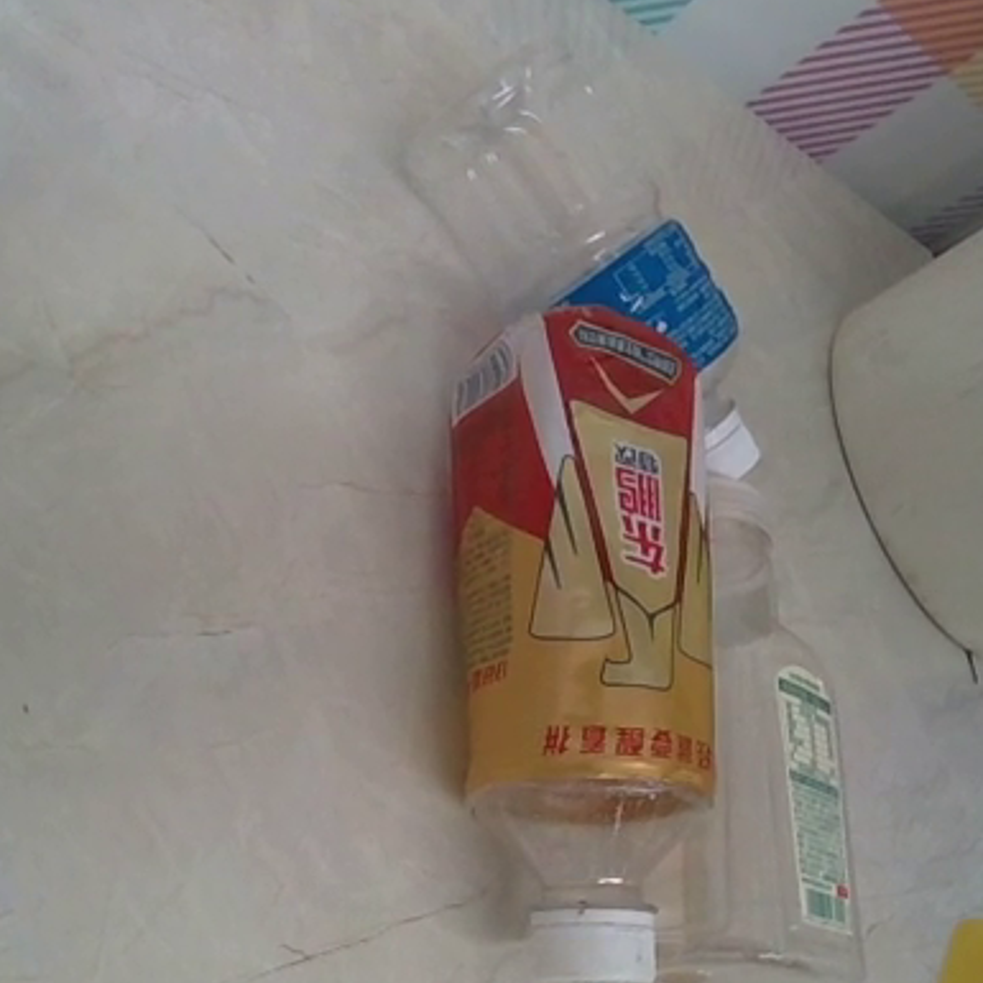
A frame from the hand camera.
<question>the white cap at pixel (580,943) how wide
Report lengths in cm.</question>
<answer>about 1.7 centimetres</answer>
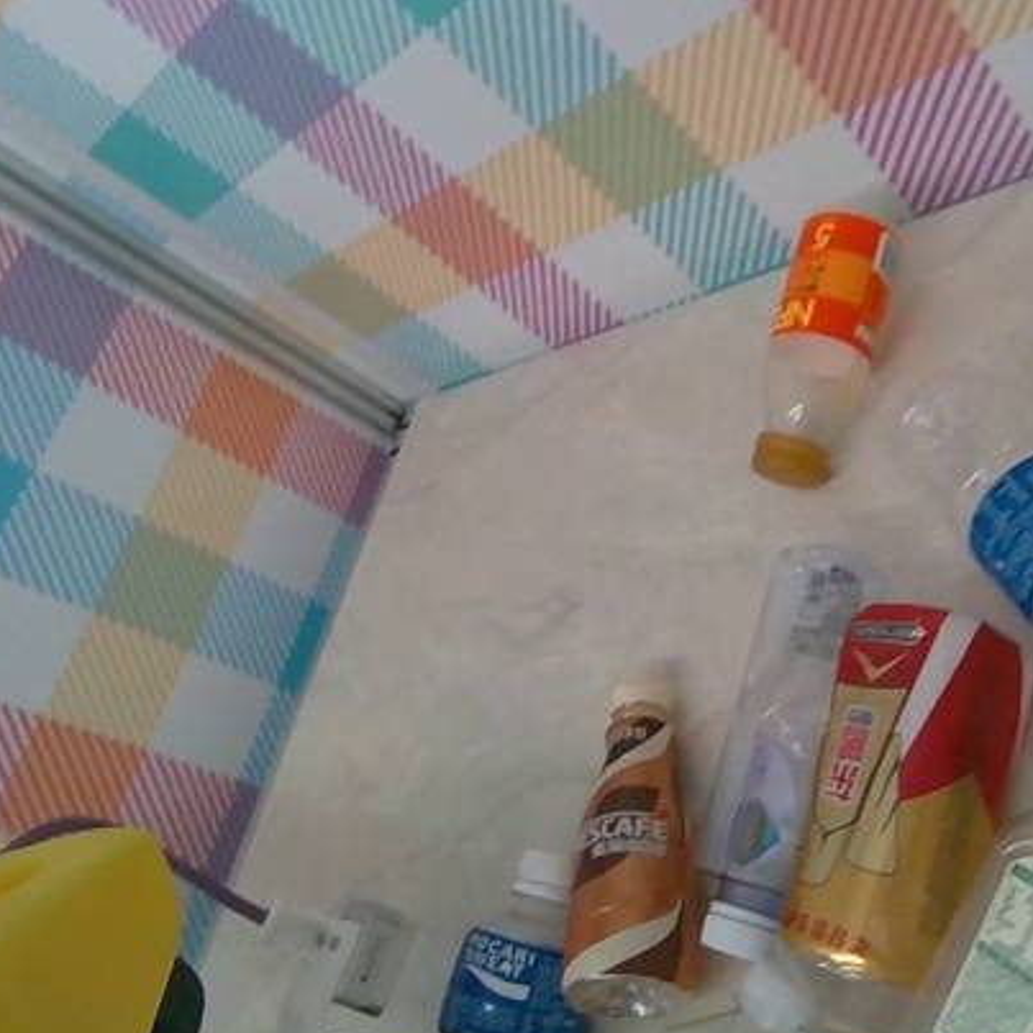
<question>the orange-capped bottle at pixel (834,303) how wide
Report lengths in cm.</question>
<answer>about 5.4 centimetres</answer>
